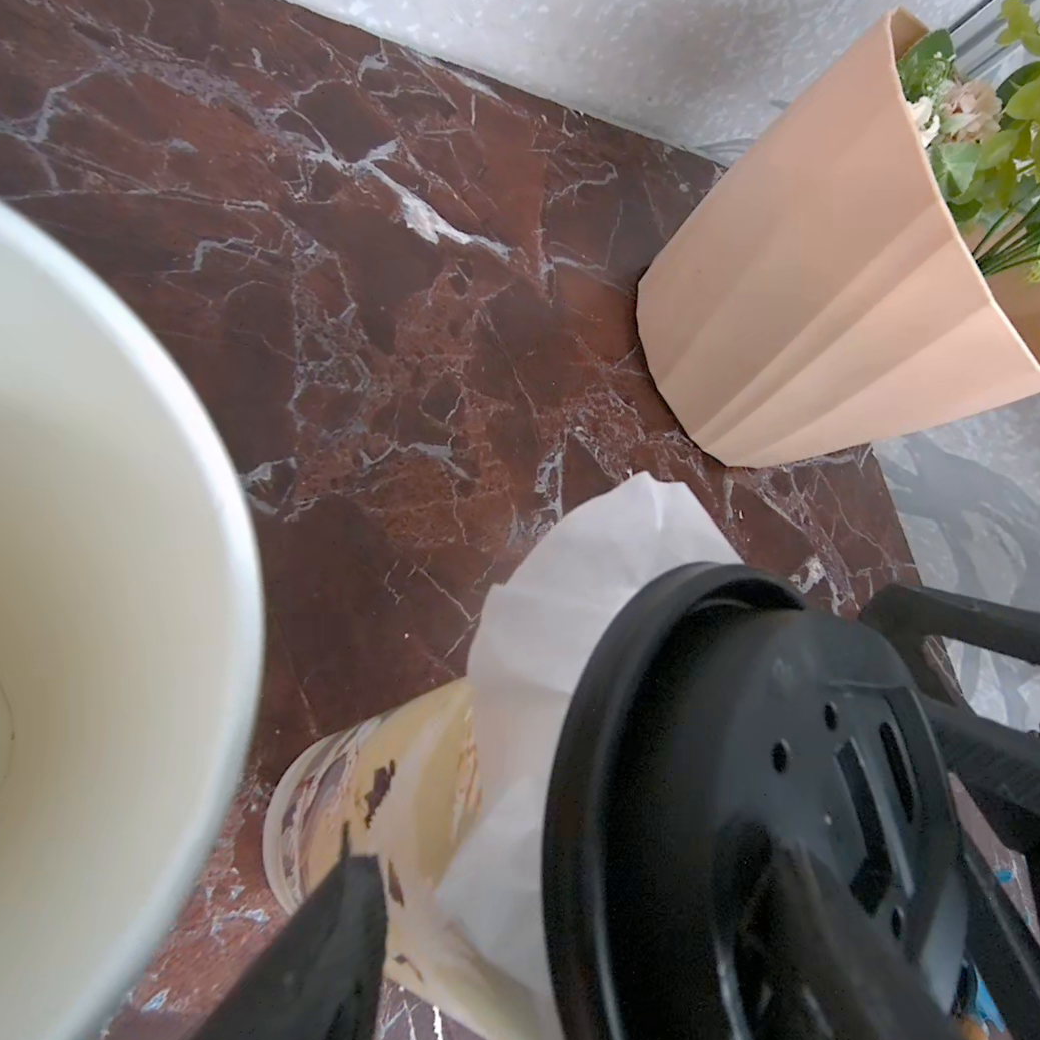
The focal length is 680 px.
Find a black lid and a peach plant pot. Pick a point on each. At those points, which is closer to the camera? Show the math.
Black lid: at (747, 740), depth ≈ 9.2 cm
Peach plant pot: at (827, 330), depth ≈ 33.0 cm
Depths: 9.2 < 33.0
Answer: black lid
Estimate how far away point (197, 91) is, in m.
0.278
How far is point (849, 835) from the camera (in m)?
0.105
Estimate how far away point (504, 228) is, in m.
0.377
